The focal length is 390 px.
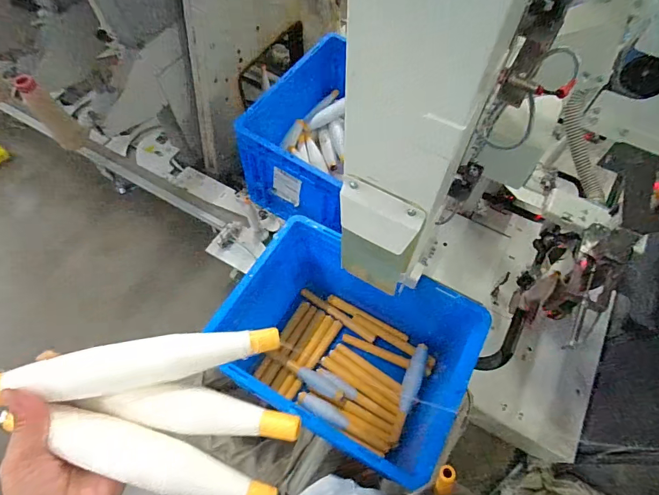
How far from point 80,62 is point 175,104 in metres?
0.297

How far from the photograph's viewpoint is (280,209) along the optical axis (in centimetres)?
102.3

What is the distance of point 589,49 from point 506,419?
1061 mm

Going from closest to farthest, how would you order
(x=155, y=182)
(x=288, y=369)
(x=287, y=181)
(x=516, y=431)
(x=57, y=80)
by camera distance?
(x=288, y=369)
(x=287, y=181)
(x=516, y=431)
(x=57, y=80)
(x=155, y=182)

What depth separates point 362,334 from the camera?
896mm

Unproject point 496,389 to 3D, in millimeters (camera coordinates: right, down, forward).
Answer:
(538, 456, 1230)

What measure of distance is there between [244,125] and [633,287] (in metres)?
1.134

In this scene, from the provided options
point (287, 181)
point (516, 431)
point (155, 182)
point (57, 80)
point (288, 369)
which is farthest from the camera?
point (155, 182)

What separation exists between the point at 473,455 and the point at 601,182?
91.0 cm

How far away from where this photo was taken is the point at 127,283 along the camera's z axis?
1.408 metres

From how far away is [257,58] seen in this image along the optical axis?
1.492 m

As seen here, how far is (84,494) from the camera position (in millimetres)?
286

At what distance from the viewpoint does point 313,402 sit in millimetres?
779

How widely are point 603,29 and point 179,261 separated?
1365 millimetres

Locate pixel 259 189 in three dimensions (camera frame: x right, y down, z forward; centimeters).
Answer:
(-17.3, -14.6, 98.9)

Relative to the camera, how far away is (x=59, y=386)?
29.6cm

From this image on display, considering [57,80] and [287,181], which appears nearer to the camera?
[287,181]

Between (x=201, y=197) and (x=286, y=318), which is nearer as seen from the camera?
(x=286, y=318)

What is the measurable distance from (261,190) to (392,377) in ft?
1.786

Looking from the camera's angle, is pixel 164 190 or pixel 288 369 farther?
pixel 164 190

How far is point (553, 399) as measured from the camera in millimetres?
1178

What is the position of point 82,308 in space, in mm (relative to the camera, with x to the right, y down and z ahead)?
(-826, 204, 1356)

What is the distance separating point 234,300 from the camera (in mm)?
664
